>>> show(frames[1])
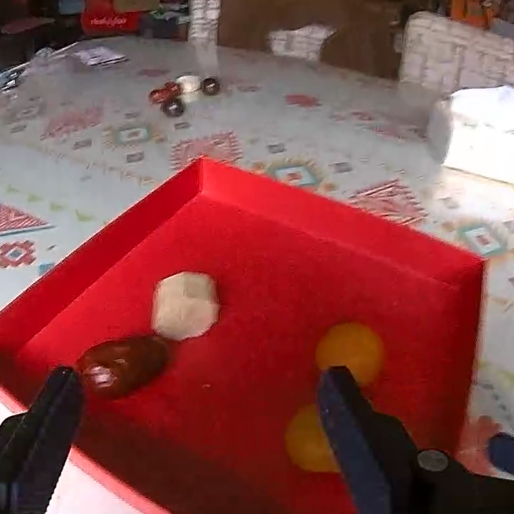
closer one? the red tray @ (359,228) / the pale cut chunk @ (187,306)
the pale cut chunk

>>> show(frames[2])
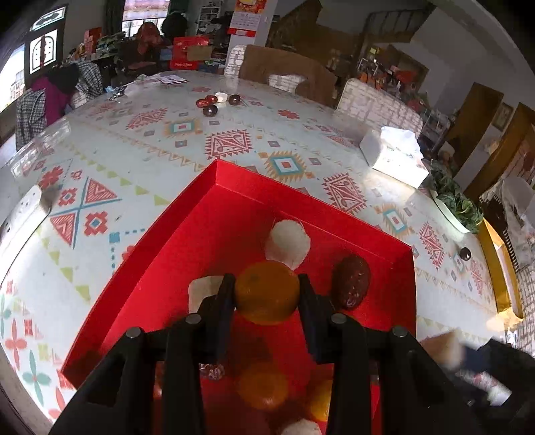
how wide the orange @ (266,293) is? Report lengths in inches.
1.3 inches or so.

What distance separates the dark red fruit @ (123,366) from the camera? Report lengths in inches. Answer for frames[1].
The camera is 7.9 inches from the dark red fruit @ (123,366).

